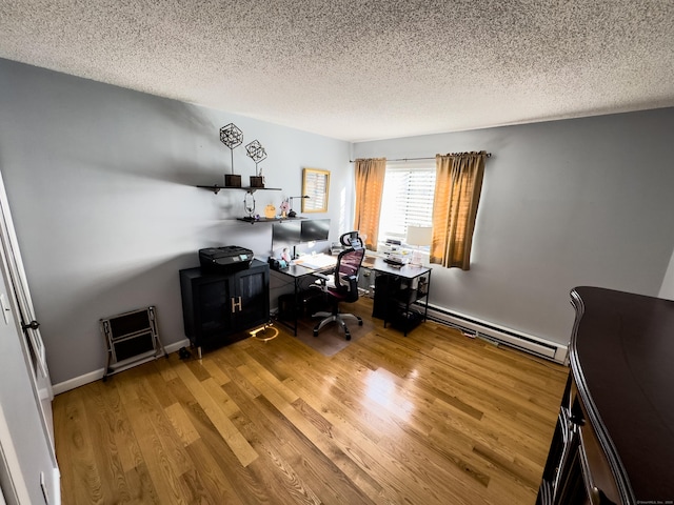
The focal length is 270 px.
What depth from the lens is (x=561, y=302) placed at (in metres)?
2.61

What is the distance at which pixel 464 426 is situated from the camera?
192cm

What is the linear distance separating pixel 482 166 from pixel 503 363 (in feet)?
6.66

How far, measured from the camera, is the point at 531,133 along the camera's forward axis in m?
2.59

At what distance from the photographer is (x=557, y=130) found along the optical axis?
2.46 m

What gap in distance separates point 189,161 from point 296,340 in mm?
2068

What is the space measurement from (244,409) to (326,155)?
3117mm

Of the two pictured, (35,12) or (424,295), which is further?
(424,295)

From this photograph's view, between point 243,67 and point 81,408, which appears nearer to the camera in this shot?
point 243,67

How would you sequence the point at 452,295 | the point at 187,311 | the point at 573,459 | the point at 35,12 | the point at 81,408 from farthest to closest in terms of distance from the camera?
the point at 452,295 → the point at 187,311 → the point at 81,408 → the point at 35,12 → the point at 573,459

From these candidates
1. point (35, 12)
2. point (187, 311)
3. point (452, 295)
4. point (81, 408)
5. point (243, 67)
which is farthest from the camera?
point (452, 295)

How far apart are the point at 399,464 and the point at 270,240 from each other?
8.19 ft

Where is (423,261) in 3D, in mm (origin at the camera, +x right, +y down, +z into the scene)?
(1136, 117, 3500)

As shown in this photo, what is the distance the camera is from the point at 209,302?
252cm

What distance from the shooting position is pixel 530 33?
3.85 feet

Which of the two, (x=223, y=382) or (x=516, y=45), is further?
(x=223, y=382)

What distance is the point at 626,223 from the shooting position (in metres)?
2.24

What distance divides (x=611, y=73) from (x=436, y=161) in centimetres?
174

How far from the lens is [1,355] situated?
2.92ft

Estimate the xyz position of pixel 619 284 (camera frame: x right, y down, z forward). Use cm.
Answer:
(243, 28, 230)

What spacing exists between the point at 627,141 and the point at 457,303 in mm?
2090

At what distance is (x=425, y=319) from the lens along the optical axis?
3467 millimetres

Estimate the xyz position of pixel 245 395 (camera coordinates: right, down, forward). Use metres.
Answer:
(-0.72, 1.13, 2.13)
